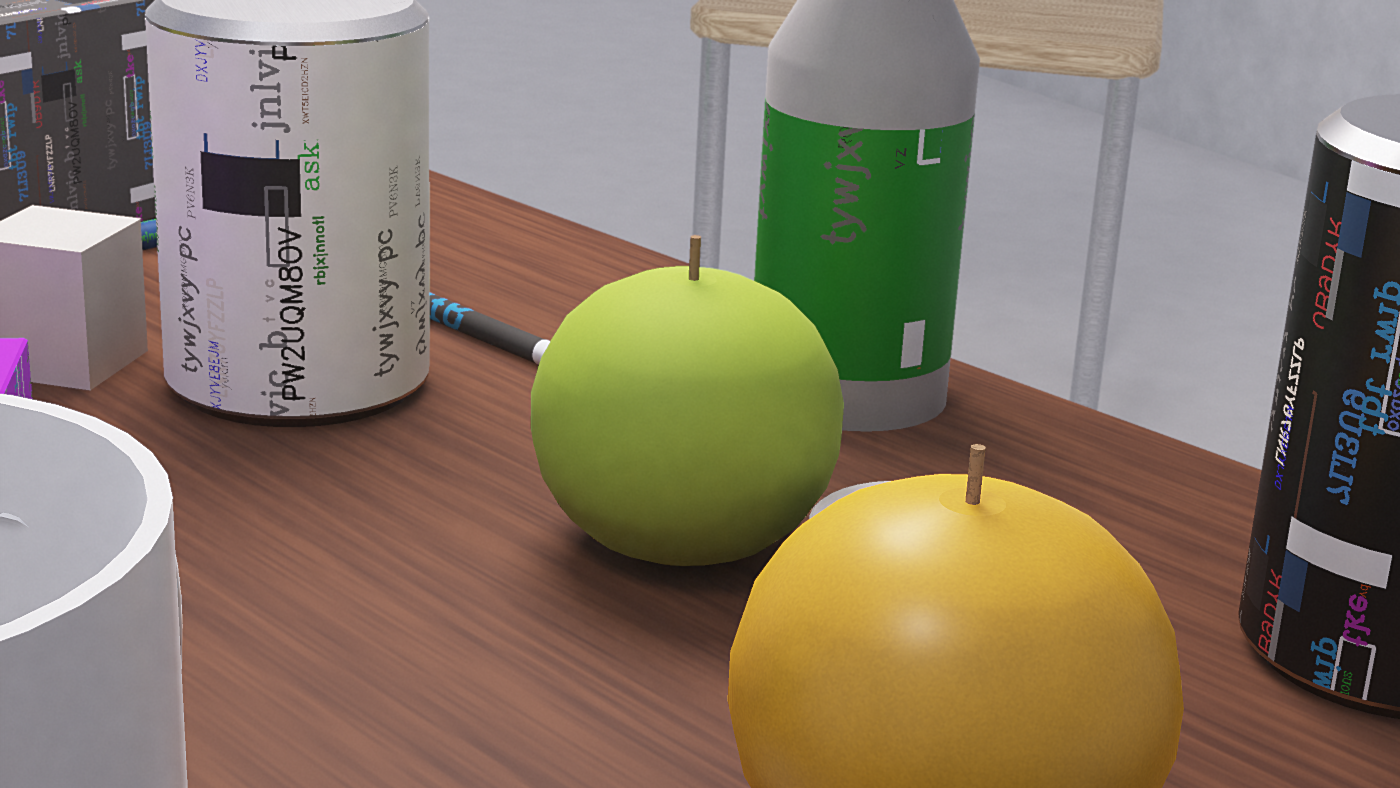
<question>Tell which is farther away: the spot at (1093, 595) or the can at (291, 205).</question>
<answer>can at (291, 205)</answer>
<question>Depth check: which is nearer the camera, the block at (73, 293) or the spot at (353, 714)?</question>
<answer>spot at (353, 714)</answer>
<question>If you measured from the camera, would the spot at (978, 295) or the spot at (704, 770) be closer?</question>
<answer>spot at (704, 770)</answer>
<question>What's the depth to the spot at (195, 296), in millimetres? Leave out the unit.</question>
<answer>543</answer>
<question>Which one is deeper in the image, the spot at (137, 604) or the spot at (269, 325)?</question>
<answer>spot at (269, 325)</answer>
